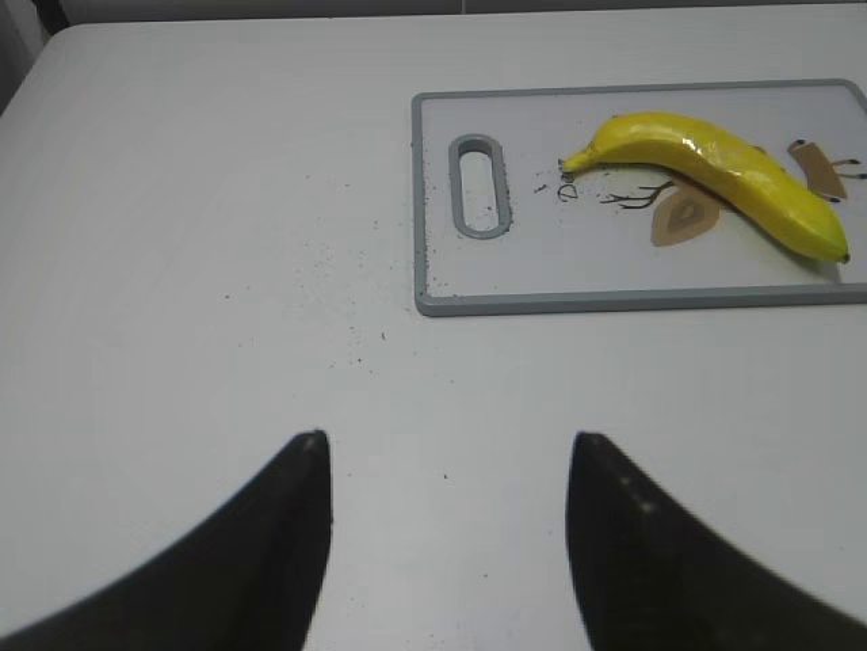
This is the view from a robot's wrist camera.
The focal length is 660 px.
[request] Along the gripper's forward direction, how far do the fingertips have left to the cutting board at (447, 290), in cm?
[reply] 29.7 cm.
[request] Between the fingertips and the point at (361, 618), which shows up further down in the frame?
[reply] The point at (361, 618).
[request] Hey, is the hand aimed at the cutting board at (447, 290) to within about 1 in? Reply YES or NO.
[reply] NO.
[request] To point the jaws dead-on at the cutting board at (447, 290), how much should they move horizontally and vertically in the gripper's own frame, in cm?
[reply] Right 0.3 cm, down 6.6 cm.
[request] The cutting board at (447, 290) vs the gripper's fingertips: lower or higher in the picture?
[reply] Higher.
